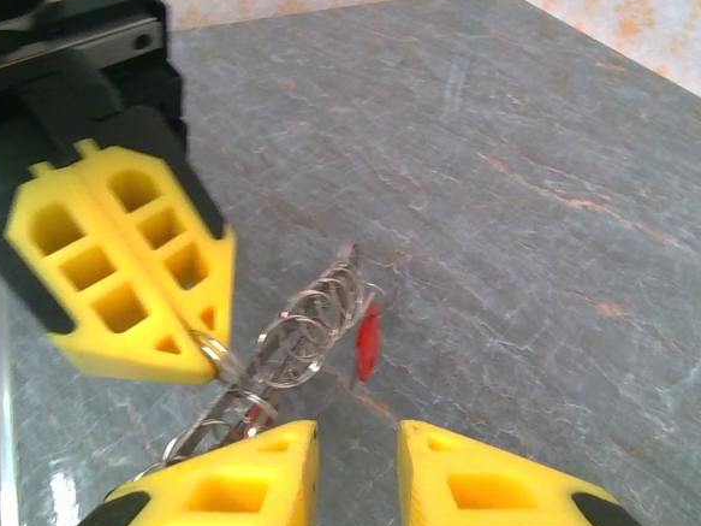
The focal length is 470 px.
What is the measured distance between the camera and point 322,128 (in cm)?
44.9

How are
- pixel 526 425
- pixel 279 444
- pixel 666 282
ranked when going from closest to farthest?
pixel 279 444 → pixel 526 425 → pixel 666 282

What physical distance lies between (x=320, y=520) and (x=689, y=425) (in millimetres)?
217

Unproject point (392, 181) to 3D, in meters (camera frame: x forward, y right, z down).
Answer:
(0.402, 0.036, -0.070)

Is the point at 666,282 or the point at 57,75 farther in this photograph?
the point at 666,282

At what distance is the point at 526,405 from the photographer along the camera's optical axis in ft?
0.89

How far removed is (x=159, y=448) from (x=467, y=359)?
18.2 centimetres

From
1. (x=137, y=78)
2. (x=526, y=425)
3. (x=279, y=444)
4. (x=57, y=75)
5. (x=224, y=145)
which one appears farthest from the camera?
(x=224, y=145)

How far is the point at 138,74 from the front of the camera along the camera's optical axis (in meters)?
0.15

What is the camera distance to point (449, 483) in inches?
2.69

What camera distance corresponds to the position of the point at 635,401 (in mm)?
274

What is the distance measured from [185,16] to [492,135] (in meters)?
0.45

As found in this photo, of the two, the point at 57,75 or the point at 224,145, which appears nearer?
the point at 57,75

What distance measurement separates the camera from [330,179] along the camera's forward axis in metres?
0.40

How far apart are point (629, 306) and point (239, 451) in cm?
32.5

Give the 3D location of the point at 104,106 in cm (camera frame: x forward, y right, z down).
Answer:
(12.2, -6.4, -4.1)

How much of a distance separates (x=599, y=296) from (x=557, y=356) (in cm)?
6.7

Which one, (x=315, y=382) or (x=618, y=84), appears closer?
(x=315, y=382)

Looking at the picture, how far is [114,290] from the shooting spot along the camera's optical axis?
11.7cm

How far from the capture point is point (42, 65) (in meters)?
0.12

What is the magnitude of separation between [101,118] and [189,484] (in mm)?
97

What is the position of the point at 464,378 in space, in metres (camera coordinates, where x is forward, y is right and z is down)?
(0.280, 0.069, 0.069)

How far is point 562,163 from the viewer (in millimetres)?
431
